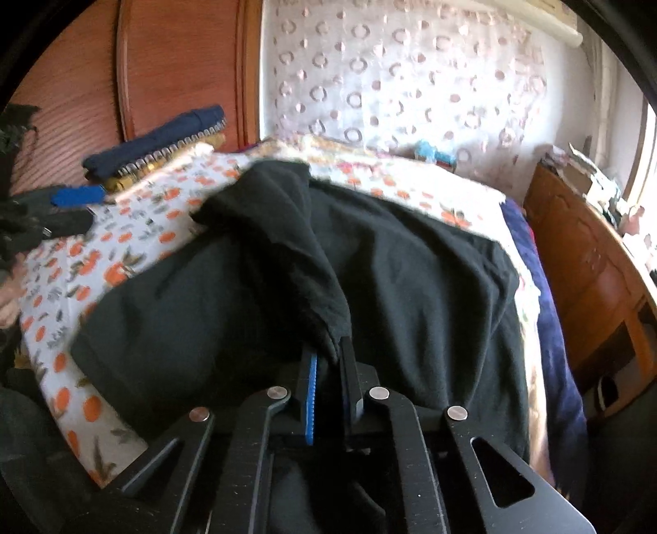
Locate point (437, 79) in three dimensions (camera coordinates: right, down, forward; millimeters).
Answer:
(787, -1423, 1271)

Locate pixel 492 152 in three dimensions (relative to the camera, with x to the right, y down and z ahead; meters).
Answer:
(1.255, -0.961, 1.462)

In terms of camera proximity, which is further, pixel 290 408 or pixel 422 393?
pixel 422 393

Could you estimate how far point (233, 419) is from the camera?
0.066 metres

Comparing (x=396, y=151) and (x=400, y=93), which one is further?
(x=396, y=151)

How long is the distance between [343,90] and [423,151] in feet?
2.535

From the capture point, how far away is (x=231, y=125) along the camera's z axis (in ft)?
3.551

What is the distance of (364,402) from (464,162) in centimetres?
209.4

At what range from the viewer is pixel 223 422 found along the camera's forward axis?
65mm

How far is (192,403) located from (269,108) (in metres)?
2.369

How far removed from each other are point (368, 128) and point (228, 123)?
114.7 cm

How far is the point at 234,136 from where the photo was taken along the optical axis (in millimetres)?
1140

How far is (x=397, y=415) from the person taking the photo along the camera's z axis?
0.064 m

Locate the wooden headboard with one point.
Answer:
(173, 74)

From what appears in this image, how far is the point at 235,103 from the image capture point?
40.16 inches

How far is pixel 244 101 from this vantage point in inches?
41.65

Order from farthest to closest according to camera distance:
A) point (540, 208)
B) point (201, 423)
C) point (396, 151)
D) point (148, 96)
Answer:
point (396, 151)
point (540, 208)
point (148, 96)
point (201, 423)

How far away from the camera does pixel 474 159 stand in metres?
1.569
